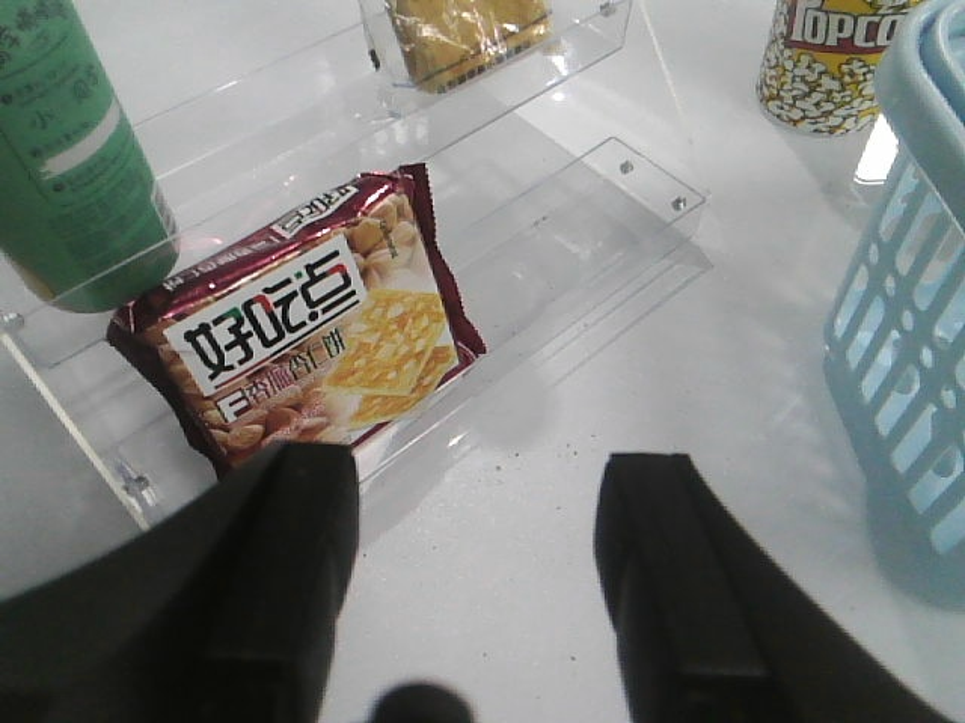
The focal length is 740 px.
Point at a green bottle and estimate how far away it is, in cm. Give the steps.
Pixel: (85, 219)
Edge pixels: (88, 36), (88, 311)
Span in pixels = 311 - 36 = 275 px
True span: about 10.3 cm
Distance = focal length * true span / span in pixels = 740 * 10.3 / 275 = 27.7 cm
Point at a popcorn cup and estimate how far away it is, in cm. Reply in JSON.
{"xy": [825, 44], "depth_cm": 47.4}
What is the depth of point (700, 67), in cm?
58.1
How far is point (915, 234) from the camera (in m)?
0.305
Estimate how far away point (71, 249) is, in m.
0.284
